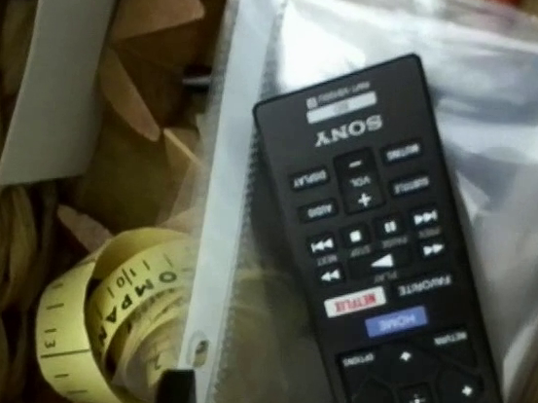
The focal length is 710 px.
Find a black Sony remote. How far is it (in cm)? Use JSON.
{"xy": [397, 286], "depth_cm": 18.6}
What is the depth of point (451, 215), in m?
0.182
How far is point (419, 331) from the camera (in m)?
0.188
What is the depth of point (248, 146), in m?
0.193
